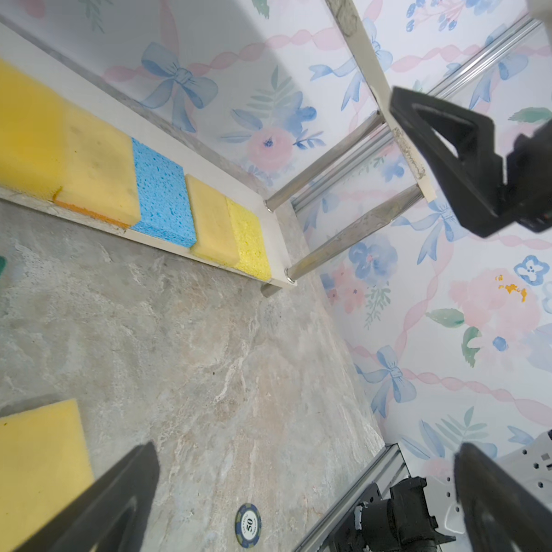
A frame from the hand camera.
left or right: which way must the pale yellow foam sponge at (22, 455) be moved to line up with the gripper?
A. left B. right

B

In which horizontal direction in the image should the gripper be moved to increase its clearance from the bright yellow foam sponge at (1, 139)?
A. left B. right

B

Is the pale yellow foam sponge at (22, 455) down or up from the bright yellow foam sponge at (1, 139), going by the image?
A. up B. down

B

